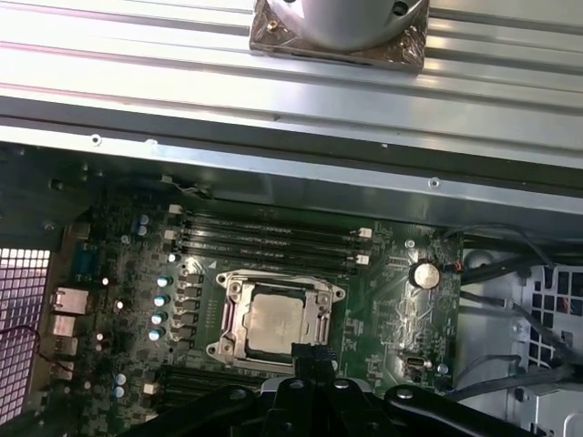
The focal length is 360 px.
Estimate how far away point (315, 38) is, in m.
0.318
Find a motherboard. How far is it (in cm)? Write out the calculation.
Position in the image: (201, 289)
Opposite edges: (54, 309), (455, 337)
Apparent span = √((455 − 54)² + (337 − 309)²) = 402 px
Physical span ≈ 30.7 cm
Distance from the camera = focal length × physical span ÷ apparent span = 360 × 30.7 ÷ 402 = 27.5 cm
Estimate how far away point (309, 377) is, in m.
0.128
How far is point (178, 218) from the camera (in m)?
0.282
